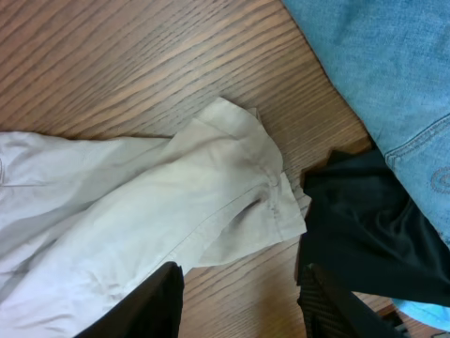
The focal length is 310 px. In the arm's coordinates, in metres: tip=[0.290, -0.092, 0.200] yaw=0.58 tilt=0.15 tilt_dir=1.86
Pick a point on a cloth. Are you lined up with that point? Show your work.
Cloth: at (432, 62)
Going straight down, the gripper lands at: (233, 147)
Offset right in the image: about 0.157 m
Offset up in the image: about 0.074 m
Image right, in the arm's axes = (cos(yaw), sin(yaw)) = (cos(0.58), sin(0.58)) = (0.836, 0.548)
Image up, in the arm's axes = (-sin(yaw), cos(yaw)) = (-0.548, 0.836)
Move = offset right * image right + offset up * image up = 0.157 * (0.836, 0.548) + 0.074 * (-0.548, 0.836) = (0.091, 0.148) m
New position = tip + move = (0.290, -0.092) + (0.091, 0.148) = (0.381, 0.056) m
Length of the move = sqrt(0.091^2 + 0.148^2) = 0.174 m
Lined up (within 0.02 m)? 0.174 >= 0.02, so no
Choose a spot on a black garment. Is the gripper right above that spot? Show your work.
Black garment: at (371, 240)
Going straight down, the gripper lands at: (233, 147)
Offset right in the image: about 0.144 m
Offset up in the image: about -0.100 m
Image right, in the arm's axes = (cos(yaw), sin(yaw)) = (cos(0.58), sin(0.58)) = (0.836, 0.548)
Image up, in the arm's axes = (-sin(yaw), cos(yaw)) = (-0.548, 0.836)
Move = offset right * image right + offset up * image up = 0.144 * (0.836, 0.548) + (-0.100) * (-0.548, 0.836) = (0.175, -0.005) m
New position = tip + move = (0.290, -0.092) + (0.175, -0.005) = (0.465, -0.097) m
Length of the move = sqrt(0.175^2 + (-0.005)^2) = 0.175 m
Lined up (within 0.02 m)? 0.175 >= 0.02, so no
